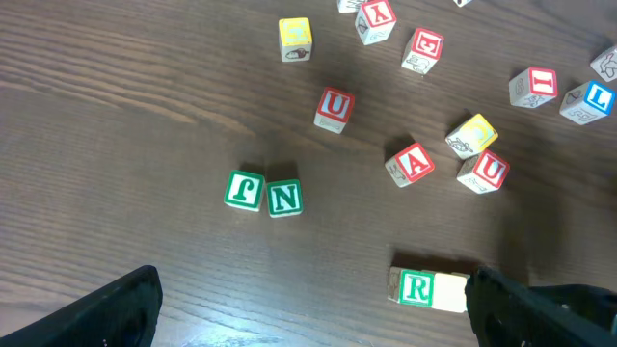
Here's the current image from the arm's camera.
[request] If I'm the end effector, what's the offset to the yellow-topped cube near (x=294, y=33) from my fingertips? Reply in plain English.
[reply] From the current fingertip position, the yellow-topped cube near (x=294, y=33) is reached by moving 0.015 m to the left, 0.061 m up and 0.265 m forward.
[request] How much further along its pointing direction must the tool tip go to reach the level of the green-faced cube near (x=245, y=184)? Reply in plain English.
[reply] Moving straight along its axis, the tool tip reaches the level of the green-faced cube near (x=245, y=184) after 0.171 m.
[request] In this image, how far are the gripper's fingertips from the green-edged cube near (x=410, y=283)? Reply in plain English.
[reply] The gap from the gripper tips to the green-edged cube near (x=410, y=283) is around 0.204 m.
[request] Which side would I find the green-faced cube near (x=245, y=184) on relative to my fingers, left or right? Reply in plain English.
[reply] To line up with the green-faced cube near (x=245, y=184), the gripper must shift left.
